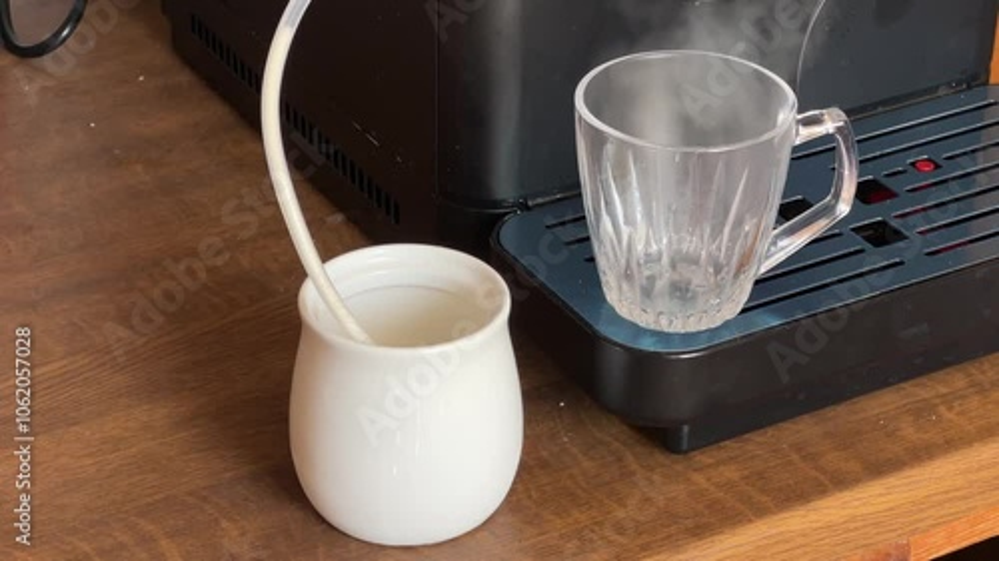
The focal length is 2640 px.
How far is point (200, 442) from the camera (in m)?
0.958
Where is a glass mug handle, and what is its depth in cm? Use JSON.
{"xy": [834, 200], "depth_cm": 94.3}
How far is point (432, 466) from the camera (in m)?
0.890
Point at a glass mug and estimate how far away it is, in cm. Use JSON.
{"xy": [696, 182], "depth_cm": 91.8}
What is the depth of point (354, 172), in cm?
107.4
